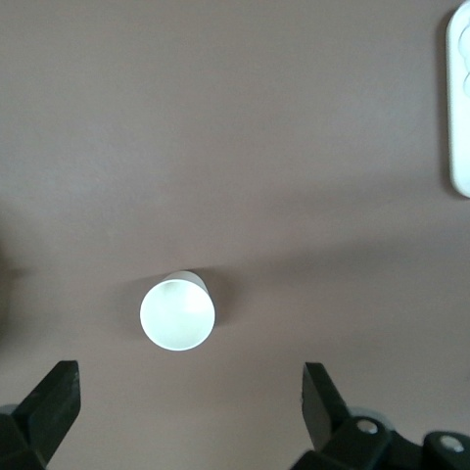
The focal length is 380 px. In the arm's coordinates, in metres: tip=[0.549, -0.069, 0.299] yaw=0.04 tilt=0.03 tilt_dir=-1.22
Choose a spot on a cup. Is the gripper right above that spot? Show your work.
Cup: pixel (177, 315)
Going straight down, the gripper lands at: (204, 261)
Offset right in the image ≈ -0.027 m
Offset up in the image ≈ -0.043 m
Image right, in the arm's axes = (cos(yaw), sin(yaw)) = (cos(0.04), sin(0.04)) = (0.999, 0.040)
Image up, in the arm's axes = (-sin(yaw), cos(yaw)) = (-0.040, 0.999)
Move = offset right · image right + offset up · image up = -0.027 · (0.999, 0.040) + (-0.043) · (-0.040, 0.999) = (-0.025, -0.044) m
New position = tip + move = (0.549, -0.069) + (-0.025, -0.044) = (0.524, -0.113) m
Distance to move = √((-0.025)² + (-0.044)²) = 0.051 m
Lined up (within 0.02 m)? 0.051 ≥ 0.02, so no
